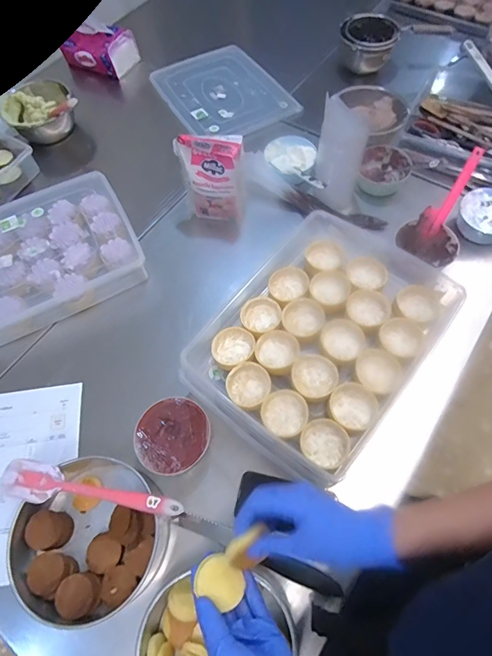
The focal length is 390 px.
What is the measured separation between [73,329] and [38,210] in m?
0.26

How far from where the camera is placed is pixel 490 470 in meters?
1.25

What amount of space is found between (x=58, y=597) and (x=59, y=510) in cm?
12.5

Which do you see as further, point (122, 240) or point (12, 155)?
point (12, 155)

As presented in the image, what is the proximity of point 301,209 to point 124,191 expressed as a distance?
64.0 cm

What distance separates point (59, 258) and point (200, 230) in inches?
11.49

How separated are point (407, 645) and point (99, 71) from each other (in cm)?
130.4

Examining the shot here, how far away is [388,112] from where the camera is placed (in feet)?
2.85

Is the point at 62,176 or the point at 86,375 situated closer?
the point at 86,375

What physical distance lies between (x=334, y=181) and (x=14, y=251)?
26.02 inches

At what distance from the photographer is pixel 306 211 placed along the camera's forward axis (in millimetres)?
840

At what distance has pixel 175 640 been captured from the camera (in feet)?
1.62

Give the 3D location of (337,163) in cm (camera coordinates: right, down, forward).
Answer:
(17.7, -31.8, 75.3)

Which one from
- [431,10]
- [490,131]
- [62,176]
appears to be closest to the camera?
[490,131]

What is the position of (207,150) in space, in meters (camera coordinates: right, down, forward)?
(-0.071, -0.325, 0.712)

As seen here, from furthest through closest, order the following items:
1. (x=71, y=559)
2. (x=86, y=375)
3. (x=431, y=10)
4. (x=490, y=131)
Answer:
1. (x=431, y=10)
2. (x=490, y=131)
3. (x=86, y=375)
4. (x=71, y=559)

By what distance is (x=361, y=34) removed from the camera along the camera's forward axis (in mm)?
980

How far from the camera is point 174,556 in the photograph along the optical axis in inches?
22.94

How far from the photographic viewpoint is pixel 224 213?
824mm

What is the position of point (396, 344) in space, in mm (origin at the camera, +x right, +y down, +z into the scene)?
(235, 26, 607)

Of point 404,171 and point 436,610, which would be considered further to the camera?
point 404,171

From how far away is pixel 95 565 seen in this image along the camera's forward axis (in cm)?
54.6

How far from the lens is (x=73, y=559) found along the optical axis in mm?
562
